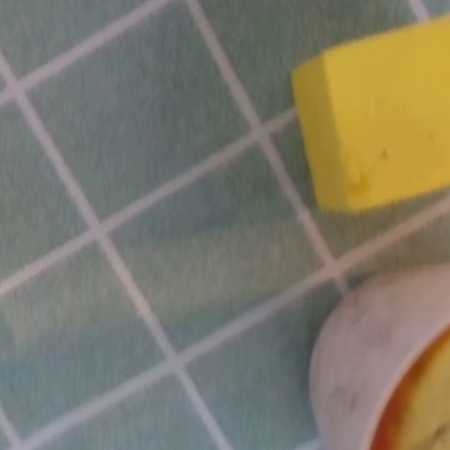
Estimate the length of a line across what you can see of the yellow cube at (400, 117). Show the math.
True size ≈ 3.5 cm
Edge pixels: (380, 35), (420, 193)
Apparent size = sqrt((420 - 380)^2 + (193 - 35)^2) = 163 px
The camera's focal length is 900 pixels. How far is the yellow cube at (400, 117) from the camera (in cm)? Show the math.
Distance = focal length * true size / apparent size = 900 * 3.5 / 163 = 19.3 cm
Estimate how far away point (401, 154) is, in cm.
19.6
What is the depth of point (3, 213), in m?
0.230
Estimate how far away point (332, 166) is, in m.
0.207
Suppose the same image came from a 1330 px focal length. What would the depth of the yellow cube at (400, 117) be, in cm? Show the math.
Distance = focal length * true size / apparent size = 1330 * 3.5 / 163 = 28.6 cm
